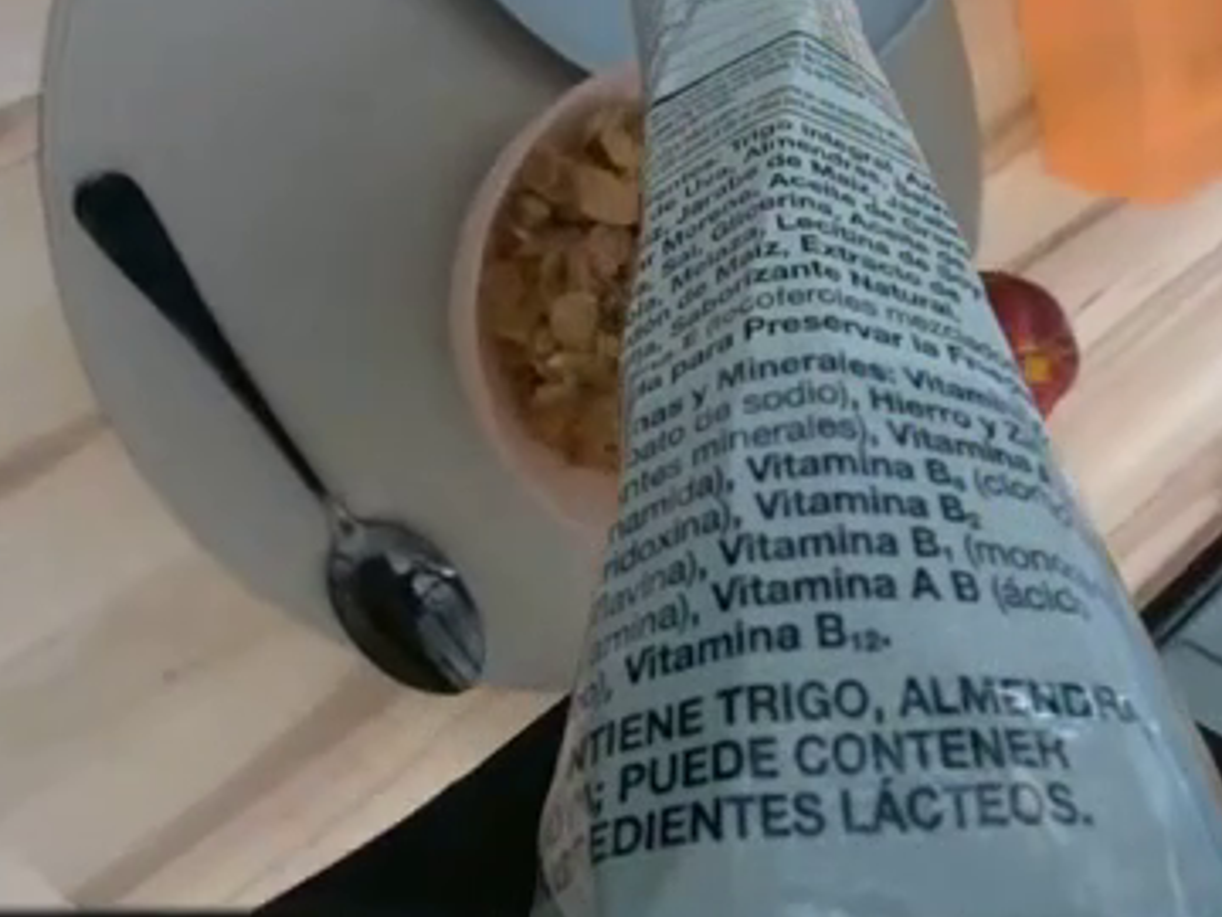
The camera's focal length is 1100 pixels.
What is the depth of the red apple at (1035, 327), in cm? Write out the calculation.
True span: about 5.3 cm
Edges: (1014, 278), (1064, 393)
Apparent span = sqrt((1064 - 1014)^2 + (393 - 278)^2) = 125 px
Distance = focal length * true span / apparent span = 1100 * 5.3 / 125 = 46.6 cm
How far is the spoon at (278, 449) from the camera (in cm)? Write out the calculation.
True span: about 19.8 cm
Edges: (76, 196), (466, 684)
Apparent span = sqrt((466 - 76)^2 + (684 - 196)^2) = 625 px
Distance = focal length * true span / apparent span = 1100 * 19.8 / 625 = 34.8 cm
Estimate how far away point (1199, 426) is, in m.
0.67
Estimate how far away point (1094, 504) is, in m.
0.63
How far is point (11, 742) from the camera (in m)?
0.35
